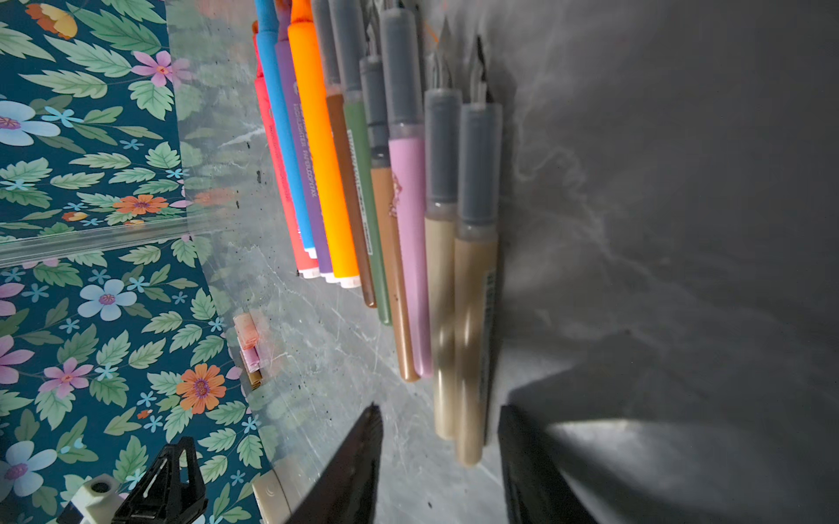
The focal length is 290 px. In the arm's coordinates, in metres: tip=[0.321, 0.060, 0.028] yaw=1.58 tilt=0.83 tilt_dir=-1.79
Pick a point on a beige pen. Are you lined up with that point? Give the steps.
Beige pen: at (479, 162)
Going straight down, the gripper lands at: (454, 405)
Offset right in the image ≈ 0.008 m
Offset up in the image ≈ 0.074 m
Image right, in the arm's axes = (cos(yaw), sin(yaw)) = (cos(1.58), sin(1.58)) = (-0.009, 1.000)
Image up, in the arm's axes = (-sin(yaw), cos(yaw)) = (-1.000, -0.009)
Move = offset right · image right + offset up · image up = 0.008 · (-0.009, 1.000) + 0.074 · (-1.000, -0.009) = (-0.074, 0.007) m
Target = tip + move = (0.321, 0.060) + (-0.074, 0.007) = (0.247, 0.067) m
Length of the move = √((-0.074)² + 0.007²) = 0.074 m
Lined up (within 0.02 m)? 0.074 ≥ 0.02, so no
